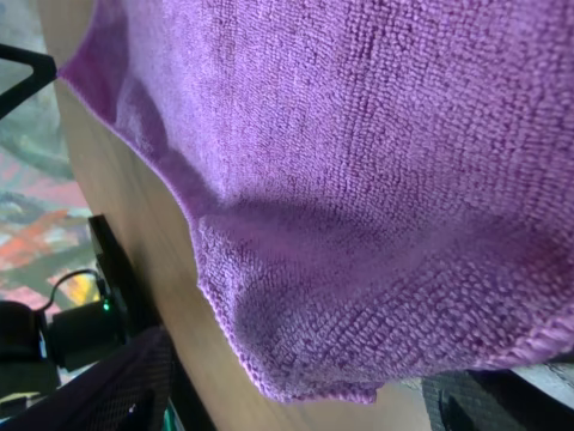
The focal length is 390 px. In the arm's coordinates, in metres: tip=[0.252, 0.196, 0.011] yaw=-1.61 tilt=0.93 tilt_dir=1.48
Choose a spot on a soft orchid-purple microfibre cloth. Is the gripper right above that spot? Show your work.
Soft orchid-purple microfibre cloth: pixel (409, 151)
Where the gripper would land: (292, 356)
Error right in the picture ~ 0.008 m
Error up in the picture ~ 0.048 m
Picture right, in the arm's axes = (cos(yaw), sin(yaw)) = (cos(-1.61), sin(-1.61)) = (-0.039, -0.999)
Picture up, in the arm's axes = (-sin(yaw), cos(yaw)) = (0.999, -0.039)
Move = error right * picture right + error up * picture up = 0.008 * (-0.039, -0.999) + 0.048 * (0.999, -0.039) = (0.048, -0.010) m
New position = tip + move = (0.252, 0.196) + (0.048, -0.010) = (0.300, 0.186) m
Distance to move = sqrt(0.048**2 + (-0.010)**2) = 0.049 m
Lined up (within 0.02 m)? 0.049 >= 0.02, so no
